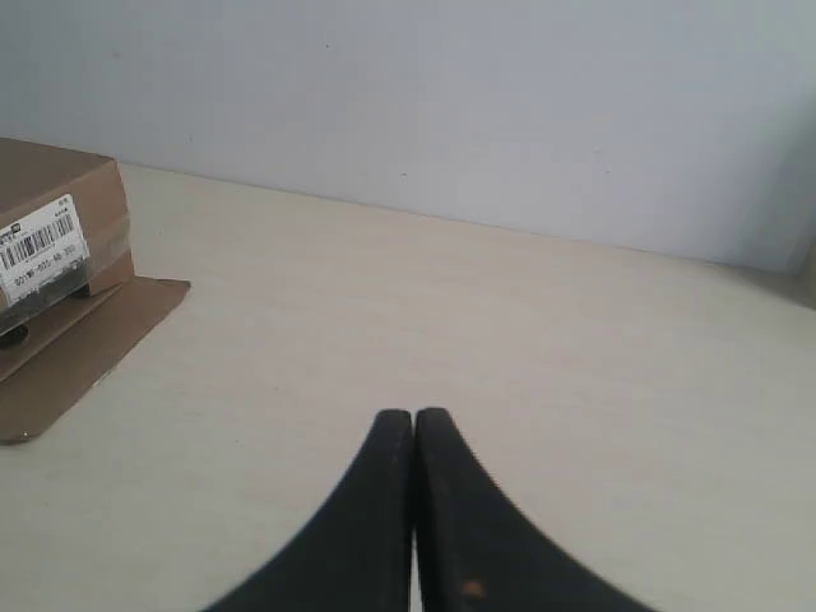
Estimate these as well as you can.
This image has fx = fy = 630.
claw tip to the label at (38, 250) distance ... 35.0 cm.
